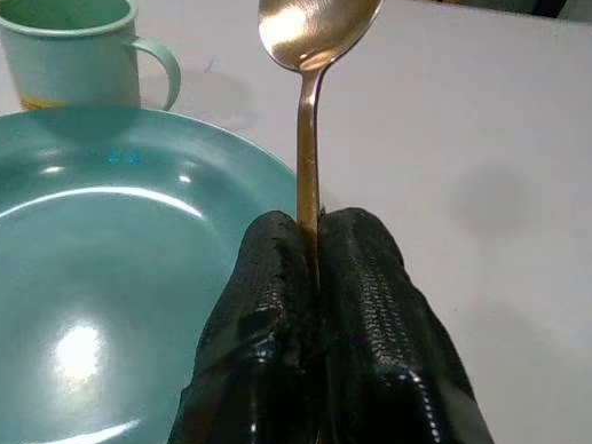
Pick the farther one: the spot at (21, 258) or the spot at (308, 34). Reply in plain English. The spot at (21, 258) sits farther back.
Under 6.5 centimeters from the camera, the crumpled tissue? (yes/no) This image doesn't seem to have a crumpled tissue in it.
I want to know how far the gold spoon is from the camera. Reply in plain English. 12.9 centimeters, roughly.
